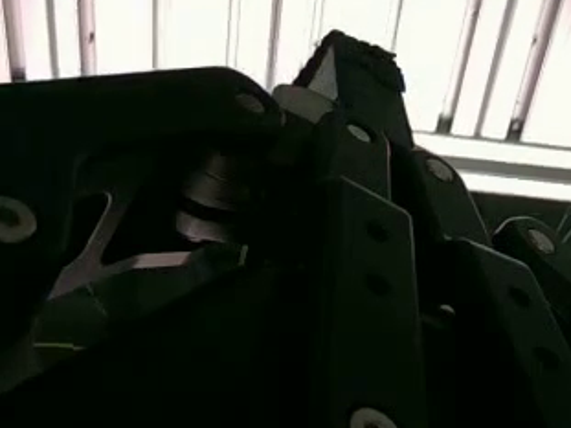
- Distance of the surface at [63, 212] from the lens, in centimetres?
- 8.1 cm
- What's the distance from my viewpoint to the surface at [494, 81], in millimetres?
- 386 mm
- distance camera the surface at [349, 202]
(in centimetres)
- 9.8 cm
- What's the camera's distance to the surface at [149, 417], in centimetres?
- 7.0 cm
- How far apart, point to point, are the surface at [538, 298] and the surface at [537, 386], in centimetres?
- 2.1 cm
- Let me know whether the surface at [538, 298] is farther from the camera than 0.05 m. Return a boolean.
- True
